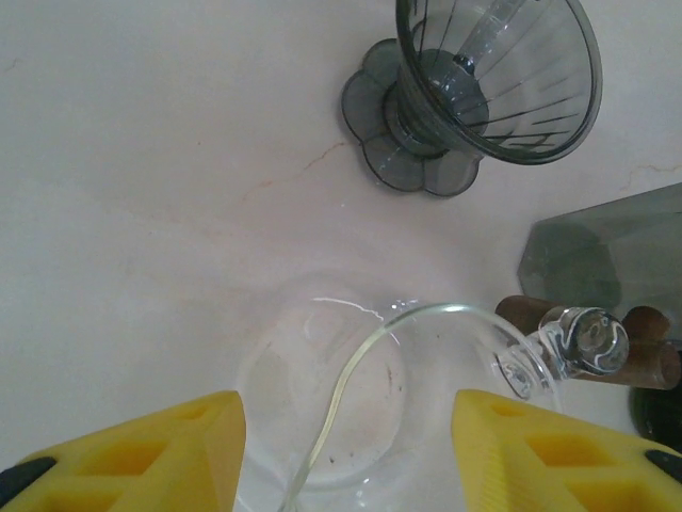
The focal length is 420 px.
right or left: which way should the brown handle at pixel <650, 365> be moved, in this photo, to come into line with the gripper?
a) right
b) left
b
Relative to the brown handle at pixel <650, 365>, where is the grey dripper at pixel <485, 80> along the camera's left/right, up/down and forward/back axes?
a) right: 4.2 cm; up: 13.7 cm; forward: 6.5 cm
b) left: 4.2 cm; down: 13.7 cm; forward: 6.5 cm
c) left: 4.2 cm; up: 13.7 cm; forward: 6.5 cm
d) right: 4.2 cm; down: 13.7 cm; forward: 6.5 cm
c
